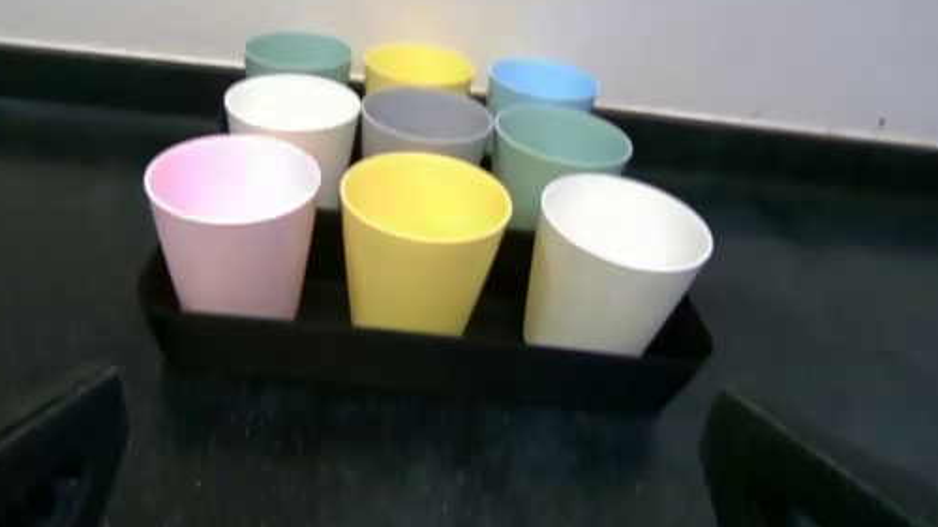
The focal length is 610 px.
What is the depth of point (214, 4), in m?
0.455
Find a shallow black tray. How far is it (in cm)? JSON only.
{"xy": [481, 366], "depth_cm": 26.9}
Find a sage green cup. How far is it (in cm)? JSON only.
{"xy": [556, 130], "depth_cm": 36.2}
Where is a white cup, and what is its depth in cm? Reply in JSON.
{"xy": [590, 286], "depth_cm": 25.2}
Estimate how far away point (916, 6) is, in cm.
43.4
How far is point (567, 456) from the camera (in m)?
0.266
